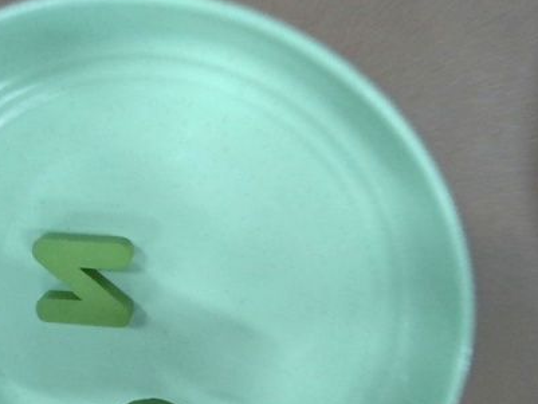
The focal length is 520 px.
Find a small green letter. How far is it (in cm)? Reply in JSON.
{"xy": [71, 257], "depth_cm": 16.7}
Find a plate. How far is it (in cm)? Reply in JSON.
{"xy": [295, 278], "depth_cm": 17.1}
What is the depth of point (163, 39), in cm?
13.9
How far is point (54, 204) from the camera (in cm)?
16.7
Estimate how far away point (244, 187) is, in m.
0.162
